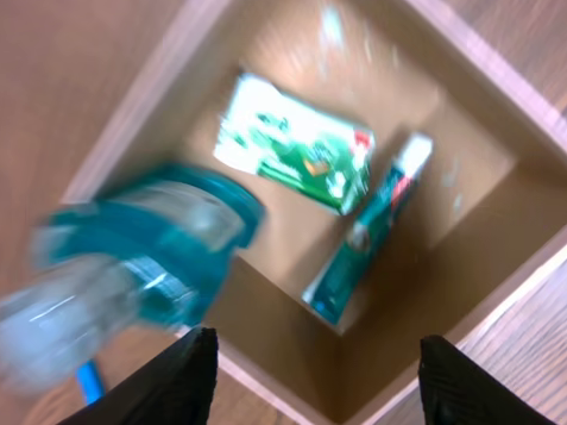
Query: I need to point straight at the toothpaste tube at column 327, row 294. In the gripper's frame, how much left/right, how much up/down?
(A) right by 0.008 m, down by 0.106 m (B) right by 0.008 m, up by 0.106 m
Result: A
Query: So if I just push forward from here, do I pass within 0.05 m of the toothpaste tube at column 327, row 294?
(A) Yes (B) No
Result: B
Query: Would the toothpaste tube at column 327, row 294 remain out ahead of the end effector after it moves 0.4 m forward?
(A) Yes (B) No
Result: B
